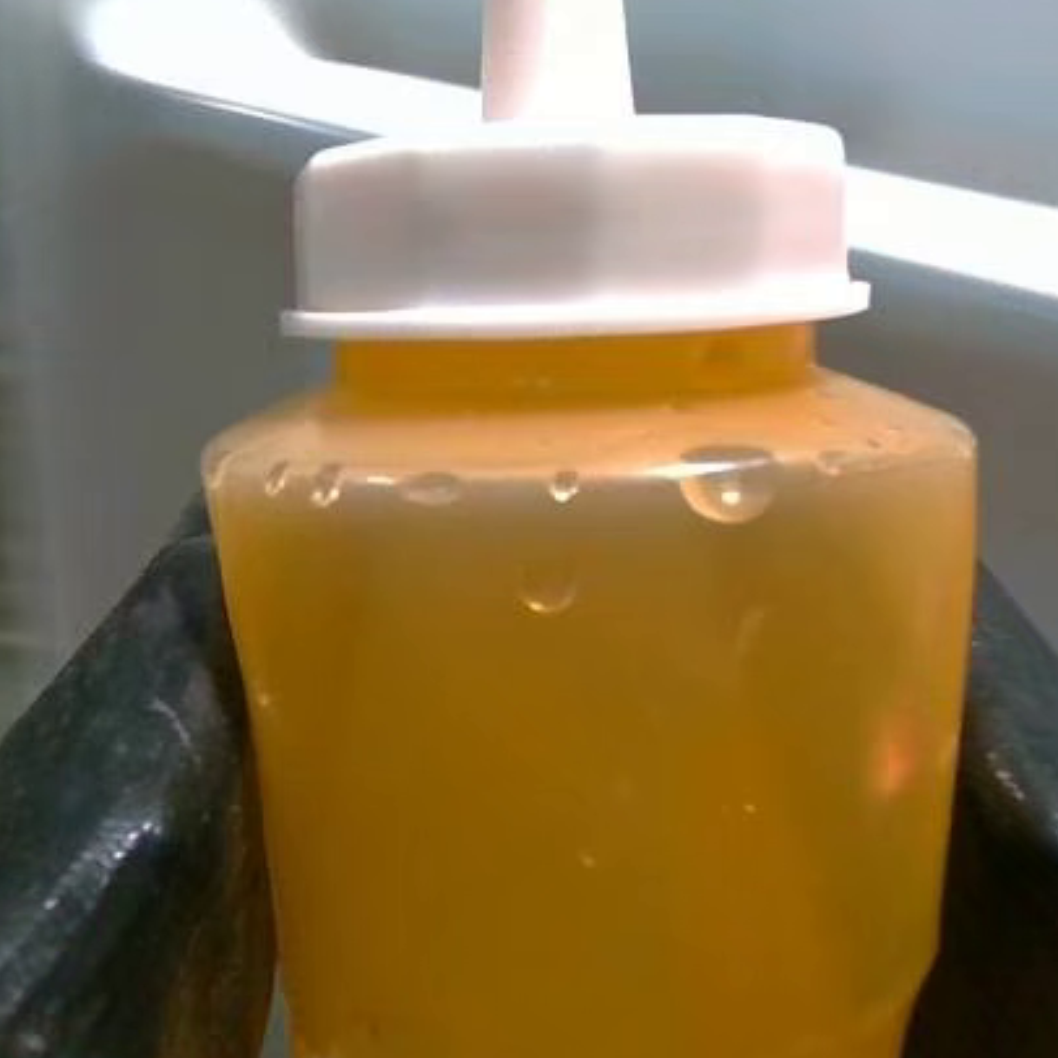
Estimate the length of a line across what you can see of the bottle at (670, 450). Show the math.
True span ≈ 4.7 cm
Endpoints: (209, 450), (970, 450)
Apparent span = 970 - 209 = 761 px
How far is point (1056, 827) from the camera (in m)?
0.056
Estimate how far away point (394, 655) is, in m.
0.058
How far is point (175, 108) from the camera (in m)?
0.169
